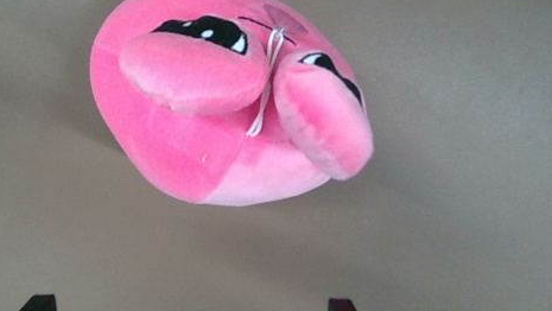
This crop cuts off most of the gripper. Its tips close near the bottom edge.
The distance separating the toy from the fingertips is 3.1 in.
